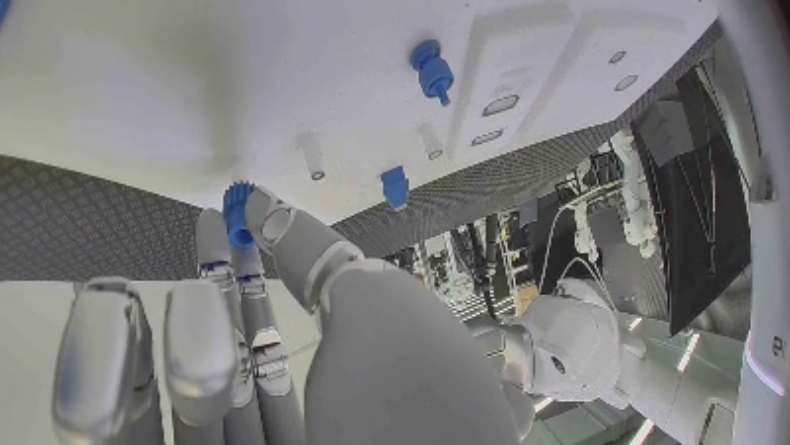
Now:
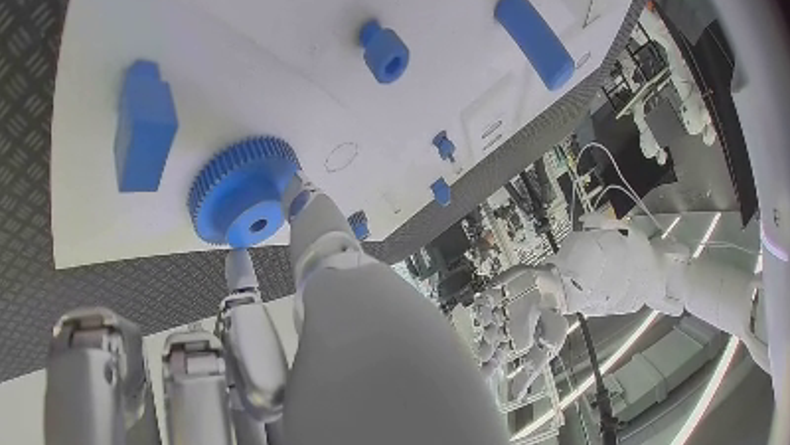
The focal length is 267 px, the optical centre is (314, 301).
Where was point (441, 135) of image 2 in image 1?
[433, 47]
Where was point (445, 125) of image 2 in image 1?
[446, 27]
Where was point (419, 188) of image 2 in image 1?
[364, 168]
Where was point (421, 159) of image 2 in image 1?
[383, 90]
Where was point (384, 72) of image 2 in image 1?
moved
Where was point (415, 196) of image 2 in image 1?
[355, 181]
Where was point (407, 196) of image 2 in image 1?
[343, 174]
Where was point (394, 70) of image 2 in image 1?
moved
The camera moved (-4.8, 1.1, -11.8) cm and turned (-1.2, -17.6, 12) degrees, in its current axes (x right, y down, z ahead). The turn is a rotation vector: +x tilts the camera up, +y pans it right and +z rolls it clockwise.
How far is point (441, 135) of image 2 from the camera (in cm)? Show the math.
Match in image 1: (433, 47)
Lens distortion: too large to triangulate
Depth ≈ 18.4 cm
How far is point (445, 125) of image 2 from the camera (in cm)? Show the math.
Match in image 1: (446, 27)
Lens distortion: too large to triangulate
Depth ≈ 17.5 cm
